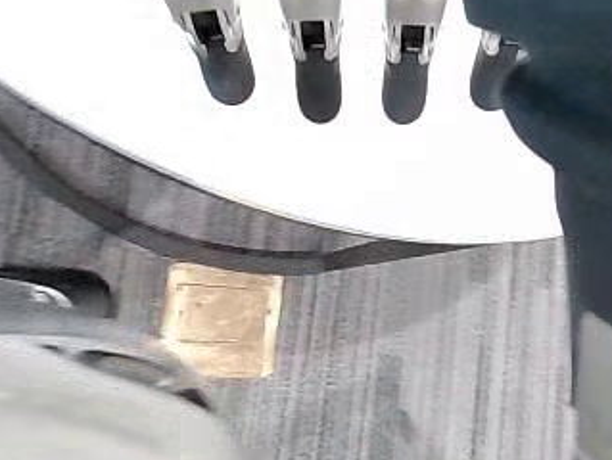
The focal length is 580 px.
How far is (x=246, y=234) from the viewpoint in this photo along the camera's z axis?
0.727 meters

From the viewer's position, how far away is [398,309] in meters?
0.739

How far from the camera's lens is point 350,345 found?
2.363 feet

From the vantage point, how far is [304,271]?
28.12 inches

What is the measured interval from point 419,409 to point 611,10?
0.735m

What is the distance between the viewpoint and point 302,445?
0.693m

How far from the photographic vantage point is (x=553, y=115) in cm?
6.0

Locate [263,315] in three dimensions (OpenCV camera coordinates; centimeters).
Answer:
(-4.9, 10.3, 70.3)

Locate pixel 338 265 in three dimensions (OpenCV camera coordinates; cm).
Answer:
(4.2, 4.5, 72.3)

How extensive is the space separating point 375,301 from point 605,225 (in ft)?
2.236

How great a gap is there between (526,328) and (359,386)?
25.1 centimetres

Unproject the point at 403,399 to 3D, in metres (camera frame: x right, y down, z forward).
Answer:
(0.126, 0.218, 0.727)

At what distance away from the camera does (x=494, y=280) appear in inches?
30.25

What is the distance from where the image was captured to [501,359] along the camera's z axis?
0.758 meters

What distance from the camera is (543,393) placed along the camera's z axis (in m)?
0.766
